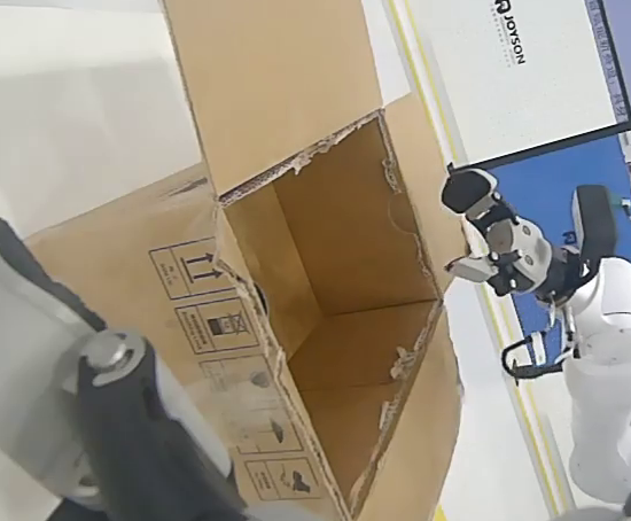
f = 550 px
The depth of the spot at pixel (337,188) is 61.0 centimeters.
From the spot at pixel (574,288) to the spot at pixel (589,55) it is 274.7 centimeters.
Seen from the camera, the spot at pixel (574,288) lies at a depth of 53.9 centimeters.
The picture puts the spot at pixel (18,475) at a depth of 37.2 centimeters.
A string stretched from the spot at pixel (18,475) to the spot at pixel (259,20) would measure 30.8 centimeters.
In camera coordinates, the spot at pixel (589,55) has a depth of 271.0 centimeters.
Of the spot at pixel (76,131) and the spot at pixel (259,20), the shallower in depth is the spot at pixel (259,20).
